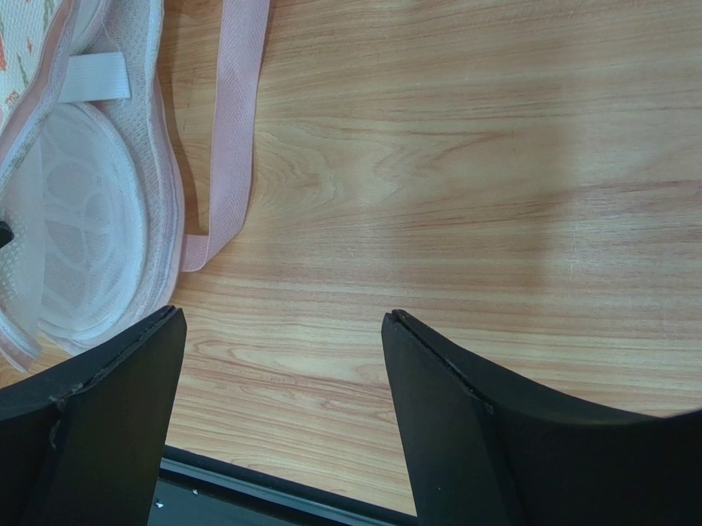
Q: Along the gripper's pointing direction, how far is the fingertip plane from the bag located at <69, 166>? Use centimeters.
A: 11.6
Q: For the next grasp on the bag located at <69, 166>, shift left or shift right?
A: left
